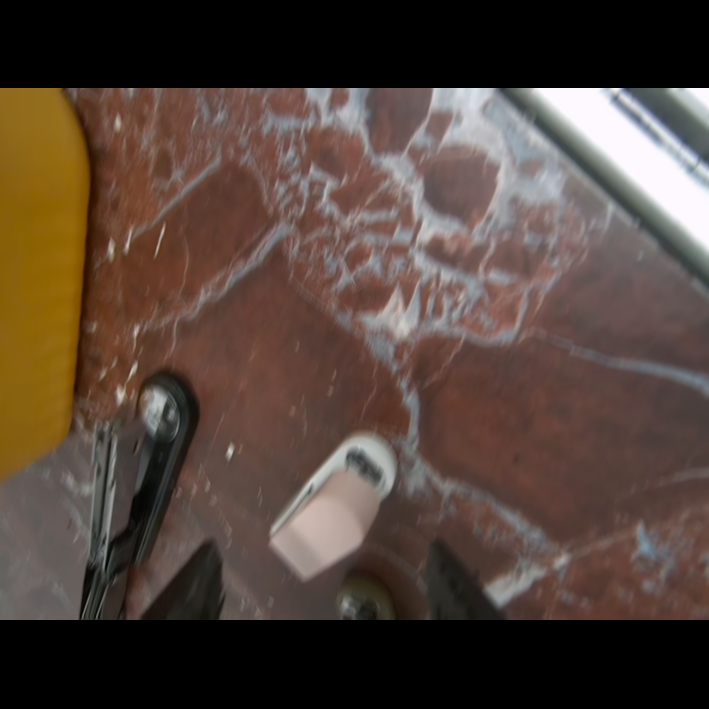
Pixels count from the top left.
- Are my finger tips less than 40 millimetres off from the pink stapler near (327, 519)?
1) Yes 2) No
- 1
